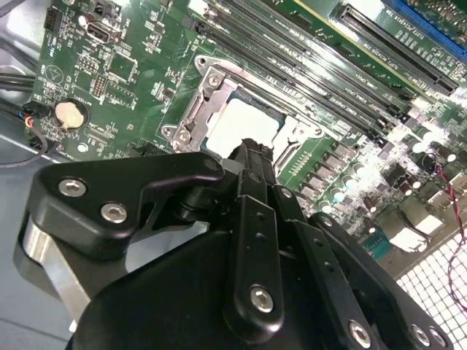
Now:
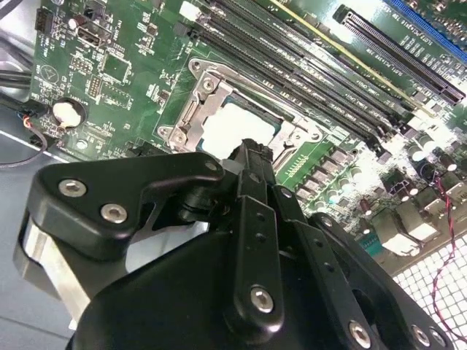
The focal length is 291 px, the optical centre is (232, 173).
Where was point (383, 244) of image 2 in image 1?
[390, 240]
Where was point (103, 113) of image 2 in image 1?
[106, 113]
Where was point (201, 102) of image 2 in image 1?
[206, 99]
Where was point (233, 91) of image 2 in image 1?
[238, 87]
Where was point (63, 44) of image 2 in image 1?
[70, 44]
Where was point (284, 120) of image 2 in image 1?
[287, 115]
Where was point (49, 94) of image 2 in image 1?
[53, 95]
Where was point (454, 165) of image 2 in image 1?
[454, 156]
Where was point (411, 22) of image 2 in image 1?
[403, 17]
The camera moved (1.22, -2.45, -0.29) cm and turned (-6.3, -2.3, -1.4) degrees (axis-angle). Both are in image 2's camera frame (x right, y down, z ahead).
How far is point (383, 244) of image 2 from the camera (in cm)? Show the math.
Match in image 1: (390, 240)
Lens distortion: small
Corrected for the turn = (390, 240) rotated by (6.3, 2.3, 1.4) degrees = (401, 212)
Disparity in y = 212 - 244 = -32 px
Pixels from centre = 212 - 173 = 39 px
Depth = (focal length * move down - pixels from centre * move ahead) / disparity = (291 * (-2.45) - 39 * (-0.29)) / (-32) = (-712.95 - (-11.31)) / (-32) = -701.64 / (-32) = 21.9 cm
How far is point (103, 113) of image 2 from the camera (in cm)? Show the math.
Match in image 1: (106, 113)
Lens distortion: small
Corrected for the turn = (106, 113) rotated by (6.3, 2.3, 1.4) degrees = (118, 77)
Disparity in y = 77 - 113 = -36 px
Pixels from centre = 77 - 173 = -96 px
Depth = (focal length * move down - pixels from centre * move ahead) / disparity = (291 * (-2.45) - (-96) * (-0.29)) / (-36) = (-712.95 - 27.84) / (-36) = -740.79 / (-36) = 20.6 cm
